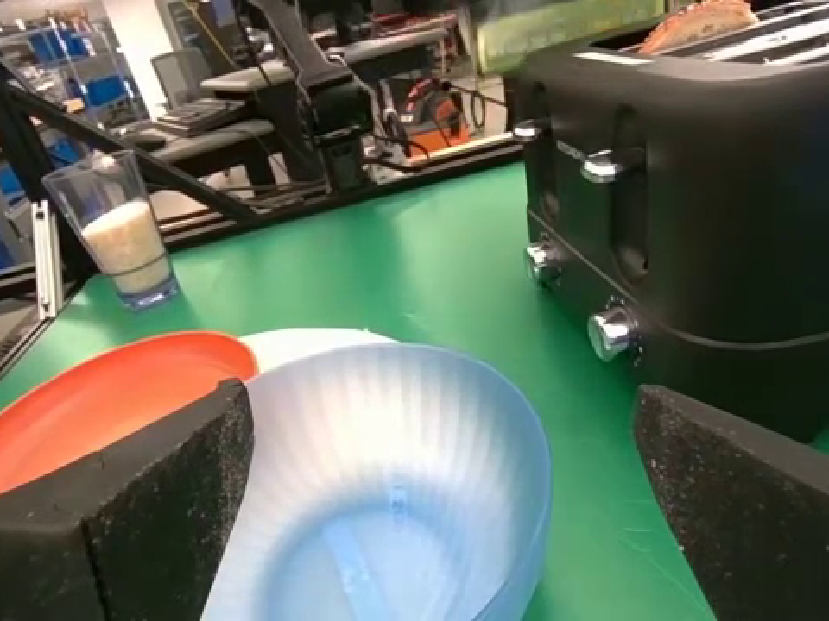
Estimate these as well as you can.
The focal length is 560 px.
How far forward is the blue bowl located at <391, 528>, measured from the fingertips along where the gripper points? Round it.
Roughly 11 cm ahead of the tips.
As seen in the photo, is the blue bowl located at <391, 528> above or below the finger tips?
In the photo, the blue bowl located at <391, 528> is below the finger tips.
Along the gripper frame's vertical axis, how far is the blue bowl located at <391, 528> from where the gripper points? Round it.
You'd move 13 cm down.
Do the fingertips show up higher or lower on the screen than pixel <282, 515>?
In the shot, the fingertips appear higher than pixel <282, 515>.
